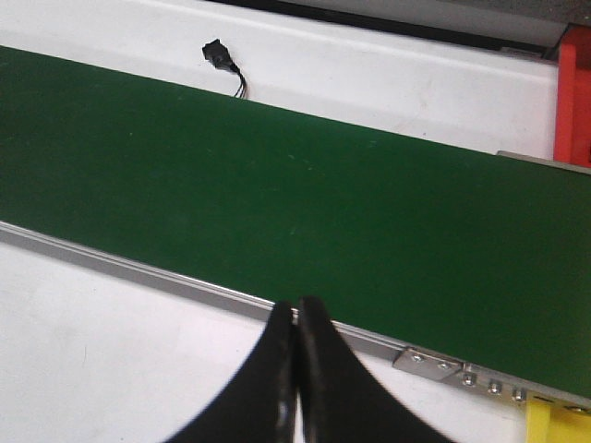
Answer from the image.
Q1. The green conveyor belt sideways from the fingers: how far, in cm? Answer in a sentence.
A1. That's 9.9 cm to the right.

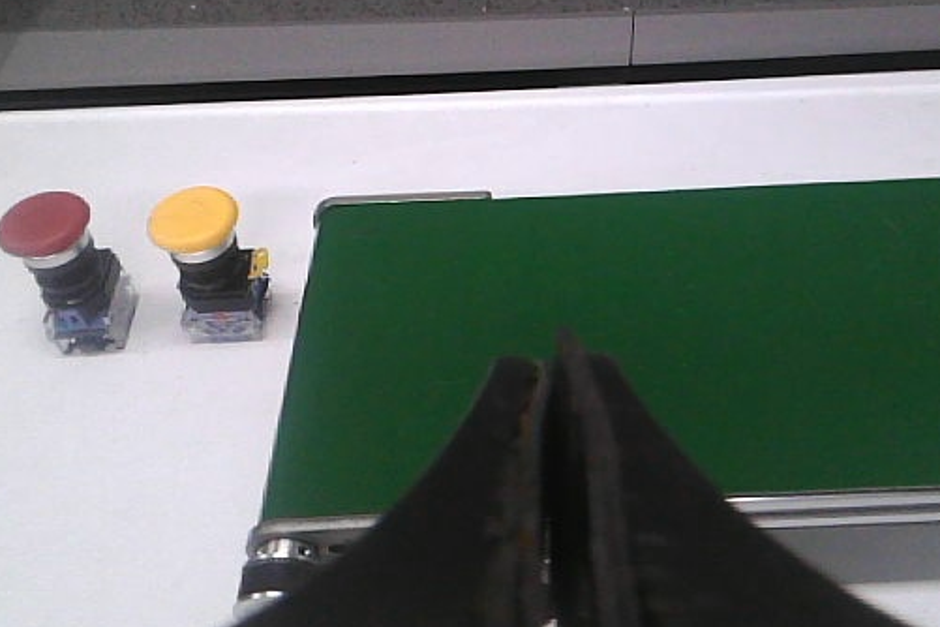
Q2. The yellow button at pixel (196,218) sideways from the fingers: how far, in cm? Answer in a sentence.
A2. That's 14.9 cm to the left.

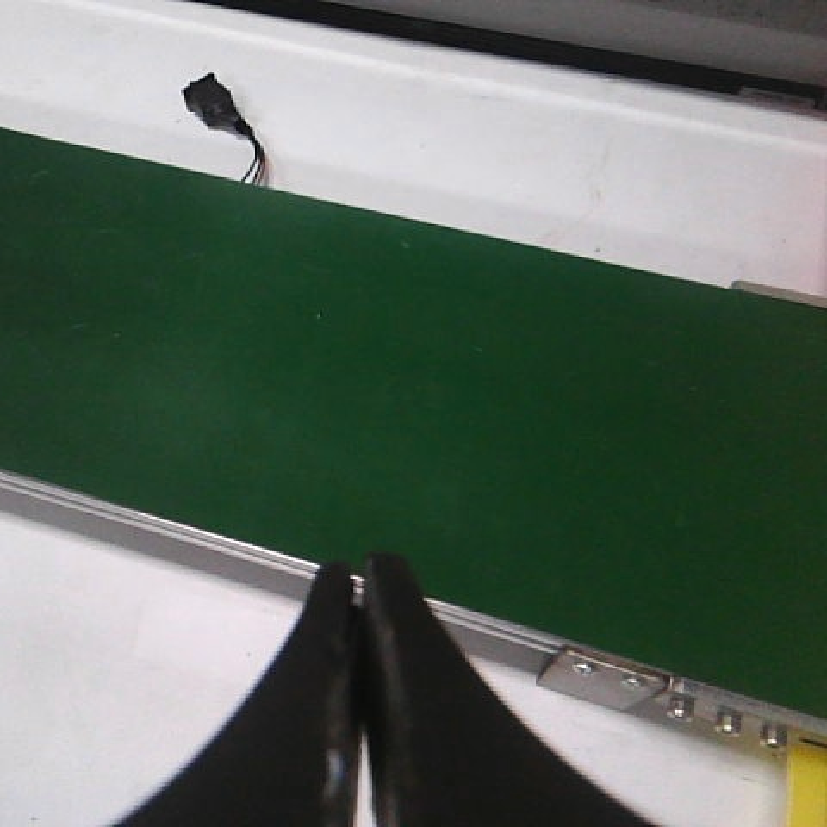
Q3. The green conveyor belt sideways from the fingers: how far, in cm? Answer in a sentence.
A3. That's 9.7 cm to the right.

